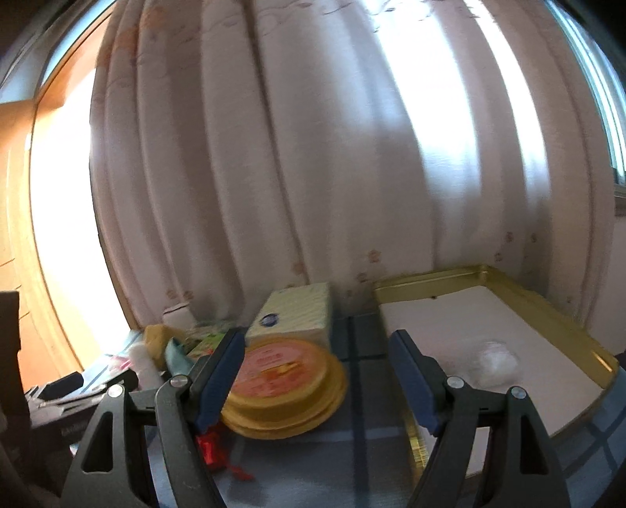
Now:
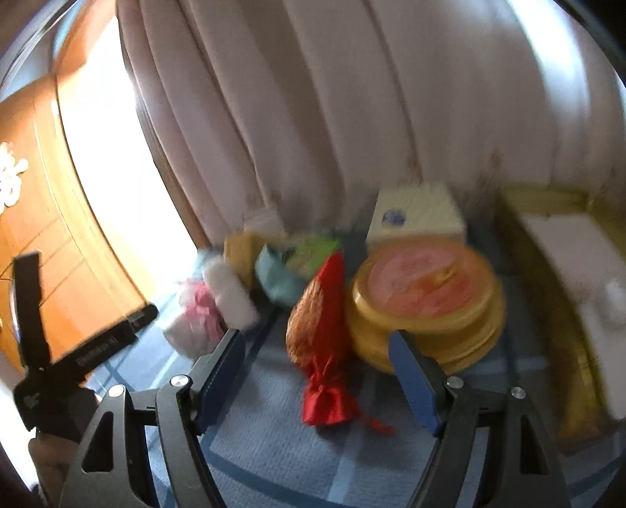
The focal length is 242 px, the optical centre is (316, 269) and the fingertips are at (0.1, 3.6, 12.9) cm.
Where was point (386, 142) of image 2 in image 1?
[275, 253]
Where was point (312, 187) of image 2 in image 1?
[217, 289]
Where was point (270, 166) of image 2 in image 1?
[184, 268]
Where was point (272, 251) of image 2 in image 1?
[176, 343]
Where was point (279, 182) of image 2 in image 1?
[191, 282]
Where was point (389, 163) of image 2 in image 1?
[278, 270]
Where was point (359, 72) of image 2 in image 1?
[254, 192]
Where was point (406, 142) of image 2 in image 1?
[292, 251]
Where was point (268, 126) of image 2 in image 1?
[182, 235]
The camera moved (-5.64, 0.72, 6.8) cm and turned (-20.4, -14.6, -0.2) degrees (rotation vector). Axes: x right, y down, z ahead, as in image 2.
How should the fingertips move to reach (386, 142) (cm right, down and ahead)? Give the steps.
In image 1: (275, 253)
Lens distortion: too large to triangulate
Depth ≈ 25.0 cm
Right of the camera ≈ 8.4 cm
Down from the camera ≈ -15.0 cm
Offset = (right, down, depth) - fingertips = (8.4, -15.0, 25.0) - (0.1, 3.6, 12.9) = (8.3, -18.6, 12.1) cm
Between the fingers? no
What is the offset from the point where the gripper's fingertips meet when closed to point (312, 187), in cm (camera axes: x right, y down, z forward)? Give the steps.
In image 1: (217, 289)
Lens distortion: too large to triangulate
Depth ≈ 30.8 cm
Right of the camera ≈ -0.5 cm
Down from the camera ≈ -10.9 cm
Offset = (right, down, depth) - fingertips = (-0.5, -10.9, 30.8) - (0.1, 3.6, 12.9) = (-0.6, -14.5, 17.9) cm
Between the fingers? no
